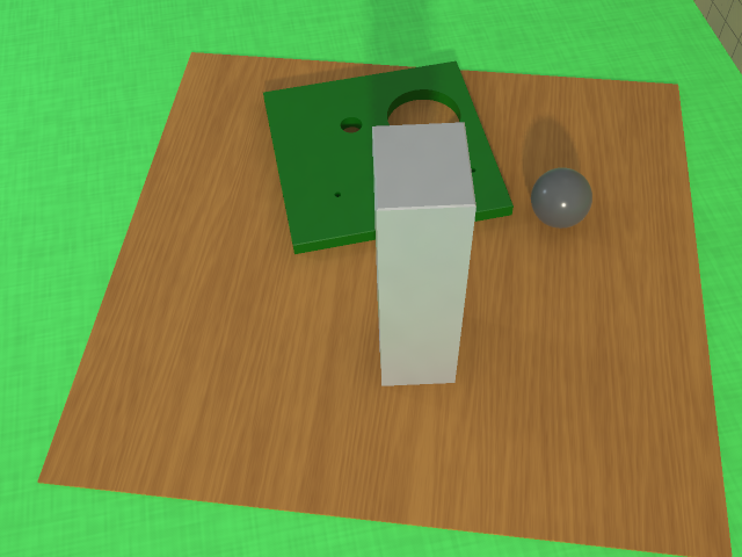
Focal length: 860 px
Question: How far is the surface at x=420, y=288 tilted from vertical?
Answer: 0°.

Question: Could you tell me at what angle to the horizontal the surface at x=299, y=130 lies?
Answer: 0°.

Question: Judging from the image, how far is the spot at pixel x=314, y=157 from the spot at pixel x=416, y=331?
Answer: 0.194 m.

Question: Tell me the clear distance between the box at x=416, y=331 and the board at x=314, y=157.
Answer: 0.058 m.

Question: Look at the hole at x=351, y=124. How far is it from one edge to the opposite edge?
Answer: 0.016 m.

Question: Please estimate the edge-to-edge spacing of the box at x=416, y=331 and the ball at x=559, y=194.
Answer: 0.088 m.

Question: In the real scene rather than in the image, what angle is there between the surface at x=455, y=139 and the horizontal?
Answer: 0°.

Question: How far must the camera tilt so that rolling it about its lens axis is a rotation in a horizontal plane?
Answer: 35°.

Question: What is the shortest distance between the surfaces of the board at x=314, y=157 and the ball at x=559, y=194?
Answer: 0.012 m.

